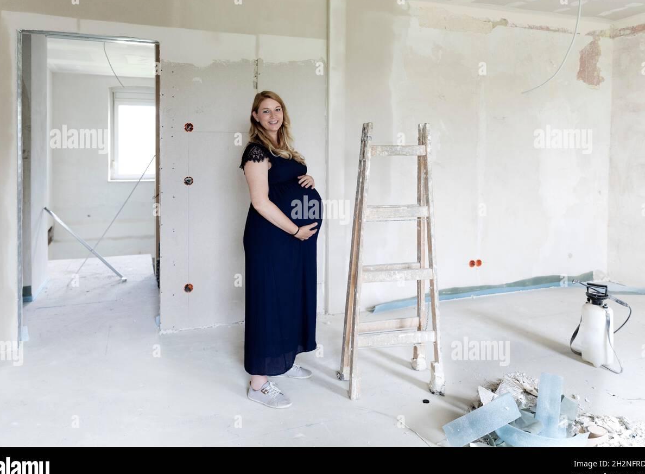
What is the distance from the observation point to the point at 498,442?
2.00 meters

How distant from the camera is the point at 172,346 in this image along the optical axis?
3125 millimetres

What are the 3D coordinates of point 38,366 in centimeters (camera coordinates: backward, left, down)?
(-279, 158, 72)

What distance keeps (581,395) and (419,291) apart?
3.04ft

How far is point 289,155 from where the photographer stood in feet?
7.92

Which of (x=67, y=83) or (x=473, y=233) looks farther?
(x=67, y=83)

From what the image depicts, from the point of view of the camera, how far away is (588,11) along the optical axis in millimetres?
4204

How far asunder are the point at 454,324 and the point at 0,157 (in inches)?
121

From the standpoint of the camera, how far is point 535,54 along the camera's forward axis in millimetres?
4308

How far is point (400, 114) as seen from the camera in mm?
3885

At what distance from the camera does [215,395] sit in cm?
245

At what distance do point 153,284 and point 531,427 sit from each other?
353cm

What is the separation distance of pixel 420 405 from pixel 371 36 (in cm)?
266

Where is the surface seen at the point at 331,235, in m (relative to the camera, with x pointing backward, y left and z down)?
(-3.73, -0.07, -0.01)

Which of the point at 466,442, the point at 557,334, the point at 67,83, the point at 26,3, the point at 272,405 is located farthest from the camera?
the point at 67,83

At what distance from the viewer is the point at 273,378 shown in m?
2.68

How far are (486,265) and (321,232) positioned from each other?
5.14 ft

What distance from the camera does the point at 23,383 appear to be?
2.57 metres

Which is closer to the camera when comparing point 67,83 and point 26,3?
point 26,3

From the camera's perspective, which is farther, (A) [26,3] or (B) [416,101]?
(B) [416,101]

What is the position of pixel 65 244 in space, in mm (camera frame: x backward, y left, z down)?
(-7281, 3719, 110)

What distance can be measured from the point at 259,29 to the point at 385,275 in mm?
1993

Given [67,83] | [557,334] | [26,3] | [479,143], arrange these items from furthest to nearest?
[67,83] > [479,143] > [557,334] > [26,3]
